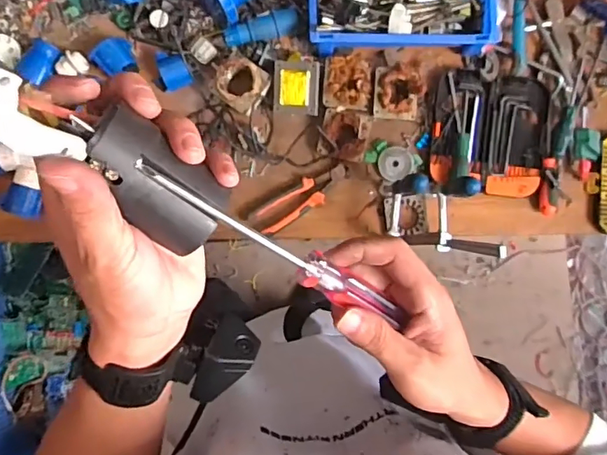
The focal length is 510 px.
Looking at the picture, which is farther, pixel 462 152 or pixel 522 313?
pixel 522 313

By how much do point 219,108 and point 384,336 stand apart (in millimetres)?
690

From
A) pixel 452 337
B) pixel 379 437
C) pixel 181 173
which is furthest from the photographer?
pixel 379 437

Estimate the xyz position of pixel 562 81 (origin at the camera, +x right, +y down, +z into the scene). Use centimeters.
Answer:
(48.8, -27.5, 92.4)

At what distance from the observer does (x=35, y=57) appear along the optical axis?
863 mm

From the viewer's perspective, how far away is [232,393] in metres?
0.420

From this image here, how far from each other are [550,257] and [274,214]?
122.7 centimetres

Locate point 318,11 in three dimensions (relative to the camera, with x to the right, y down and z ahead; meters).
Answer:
(0.025, -0.356, 0.832)

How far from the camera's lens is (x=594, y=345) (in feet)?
5.562

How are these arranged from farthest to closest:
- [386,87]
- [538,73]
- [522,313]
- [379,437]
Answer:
[522,313] → [538,73] → [386,87] → [379,437]

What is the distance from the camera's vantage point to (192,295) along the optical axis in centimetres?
29.6

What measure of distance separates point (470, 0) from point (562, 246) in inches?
45.21

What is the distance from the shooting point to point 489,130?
909 millimetres

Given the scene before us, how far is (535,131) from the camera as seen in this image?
0.913m

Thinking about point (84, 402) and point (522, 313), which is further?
point (522, 313)

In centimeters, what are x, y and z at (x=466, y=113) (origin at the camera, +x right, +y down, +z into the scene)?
(29.7, -20.7, 90.3)

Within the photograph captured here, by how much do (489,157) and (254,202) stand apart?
17.08 inches

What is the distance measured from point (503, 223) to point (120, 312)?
813mm

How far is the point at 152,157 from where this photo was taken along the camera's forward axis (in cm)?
23.3

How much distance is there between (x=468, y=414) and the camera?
321 millimetres

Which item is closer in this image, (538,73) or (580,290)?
(538,73)

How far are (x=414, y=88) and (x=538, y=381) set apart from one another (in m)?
1.272

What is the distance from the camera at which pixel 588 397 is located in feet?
5.559
